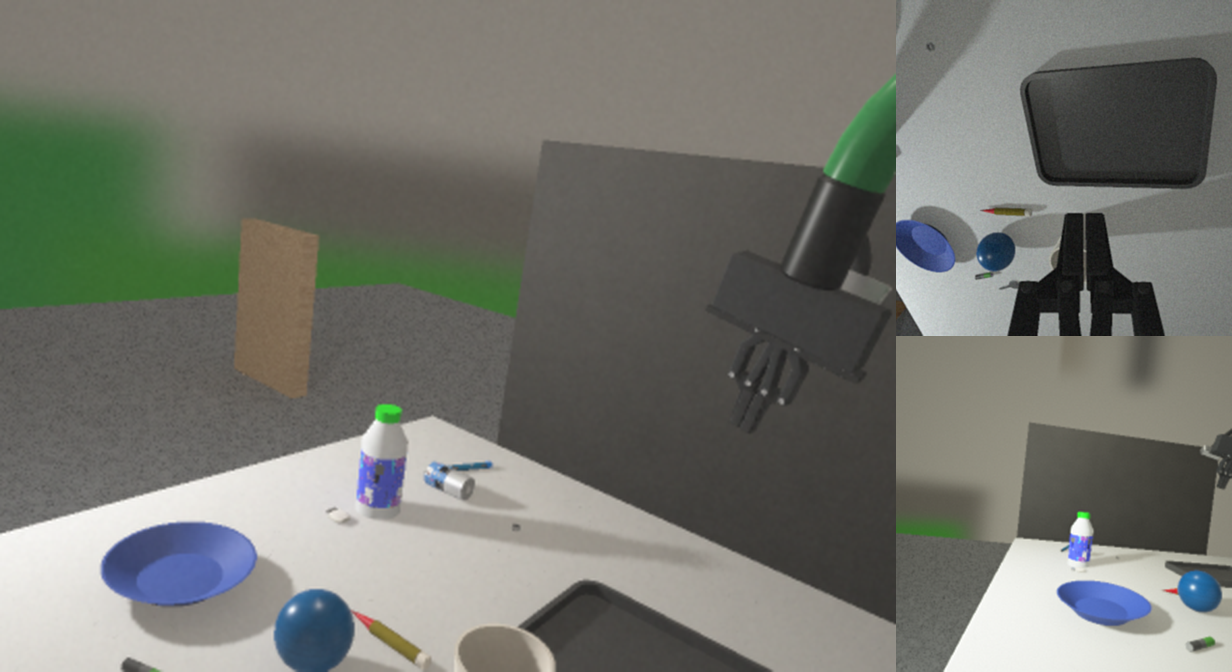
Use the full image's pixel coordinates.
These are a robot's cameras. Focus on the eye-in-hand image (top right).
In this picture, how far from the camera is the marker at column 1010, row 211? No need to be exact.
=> 479 millimeters
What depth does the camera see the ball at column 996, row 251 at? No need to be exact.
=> 474 millimeters
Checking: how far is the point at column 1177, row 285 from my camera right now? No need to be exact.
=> 480 millimeters
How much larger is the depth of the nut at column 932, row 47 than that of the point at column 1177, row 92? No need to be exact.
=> 50 millimeters
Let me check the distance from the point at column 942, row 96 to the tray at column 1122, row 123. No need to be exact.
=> 260 millimeters
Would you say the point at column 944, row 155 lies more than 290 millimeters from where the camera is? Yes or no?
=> Yes
